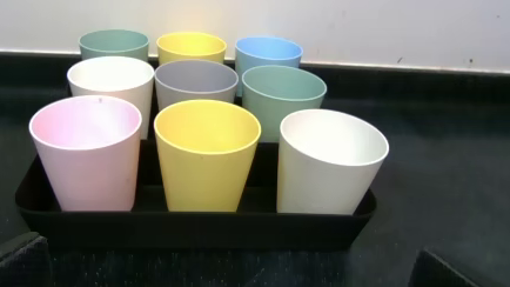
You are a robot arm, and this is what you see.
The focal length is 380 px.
(1) Sorting detections by x ascending, would the pink cup come before or after an object sitting exactly at the image centre?
Solution: before
(2) If this photo were flipped left-to-right, on which side would the pink cup appear, right or left?
Solution: right
